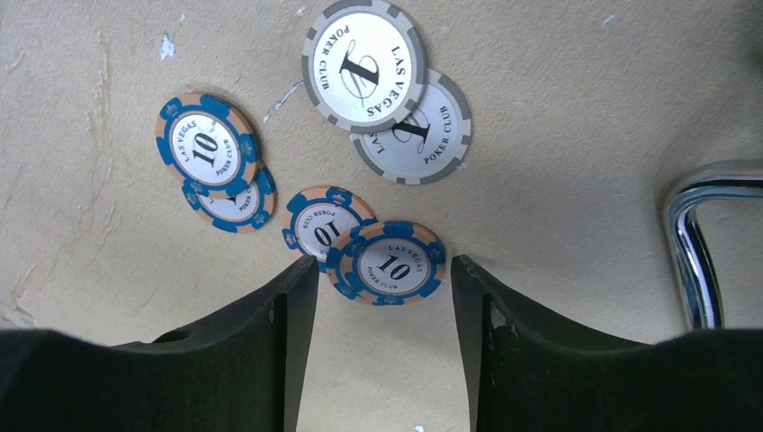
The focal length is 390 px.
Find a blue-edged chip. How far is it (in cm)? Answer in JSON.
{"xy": [205, 132], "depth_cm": 13.9}
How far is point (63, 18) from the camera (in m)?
0.134
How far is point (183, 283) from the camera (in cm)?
18.7
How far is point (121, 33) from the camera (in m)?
0.132
